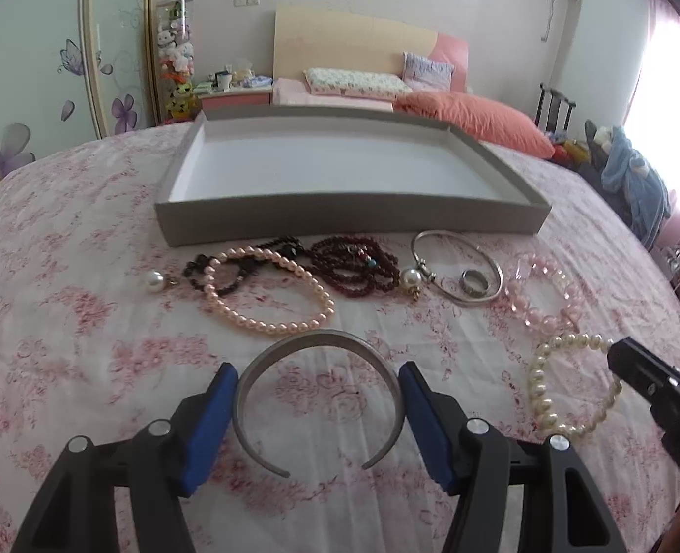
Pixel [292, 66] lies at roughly 1712 mm from the camera.
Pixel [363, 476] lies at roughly 104 mm from the camera.
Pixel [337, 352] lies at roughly 144 mm from the camera.
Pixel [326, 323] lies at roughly 155 mm from the camera.
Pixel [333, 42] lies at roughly 1639 mm from the camera.
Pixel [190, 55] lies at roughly 1415 mm from the camera.
